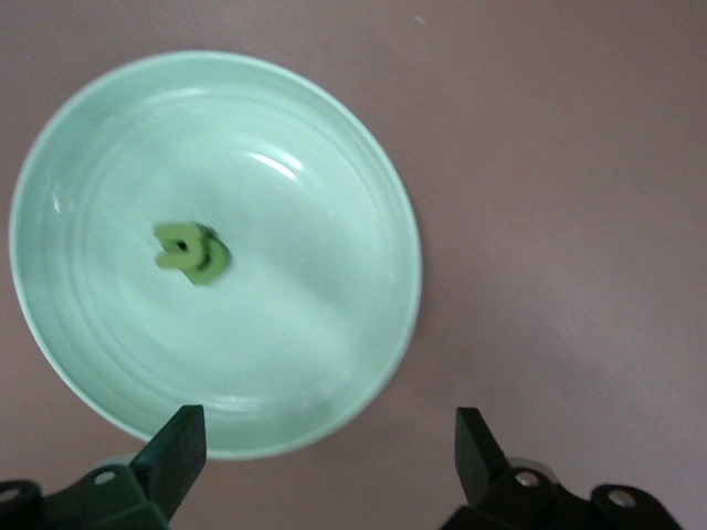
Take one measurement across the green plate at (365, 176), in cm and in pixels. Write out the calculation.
True span ≈ 19.8 cm
Edge pixels: (14, 200), (417, 307)
Apparent span = √((417 - 14)² + (307 - 200)²) = 417 px
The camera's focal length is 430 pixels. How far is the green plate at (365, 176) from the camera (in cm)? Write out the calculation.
Depth = focal length × true span / apparent span = 430 × 19.8 / 417 = 20.4 cm
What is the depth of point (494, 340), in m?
0.239
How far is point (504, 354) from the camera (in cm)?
24.0
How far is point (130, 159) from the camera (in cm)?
21.8
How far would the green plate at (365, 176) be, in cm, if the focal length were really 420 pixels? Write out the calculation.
Depth = focal length × true span / apparent span = 420 × 19.8 / 417 = 19.9 cm
